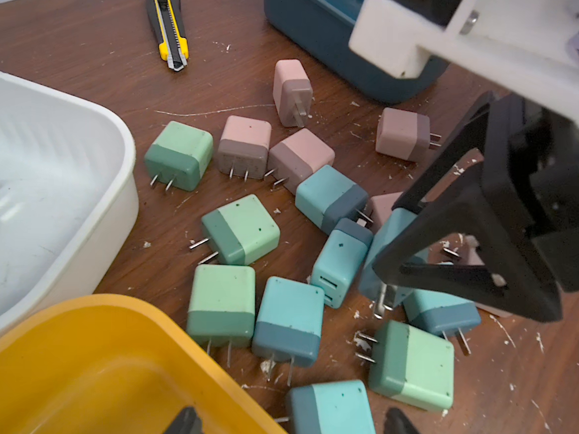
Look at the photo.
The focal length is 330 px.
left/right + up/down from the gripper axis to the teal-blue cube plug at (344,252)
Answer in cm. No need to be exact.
To line the gripper up with the teal-blue cube plug at (344,252) in its own frame, it should move 4 cm to the right and 3 cm down.
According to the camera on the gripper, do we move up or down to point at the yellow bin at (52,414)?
To line up on the yellow bin, the camera view shows the gripper should go down.
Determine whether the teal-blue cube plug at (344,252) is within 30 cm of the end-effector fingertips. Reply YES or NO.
YES.
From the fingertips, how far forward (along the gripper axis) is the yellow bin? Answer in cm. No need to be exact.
The gripper's remaining advance to be level with the yellow bin is 6 cm.
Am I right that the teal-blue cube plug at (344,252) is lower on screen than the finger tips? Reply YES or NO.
NO.
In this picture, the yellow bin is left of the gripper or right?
Horizontally, the yellow bin is offset from the gripper to the left.
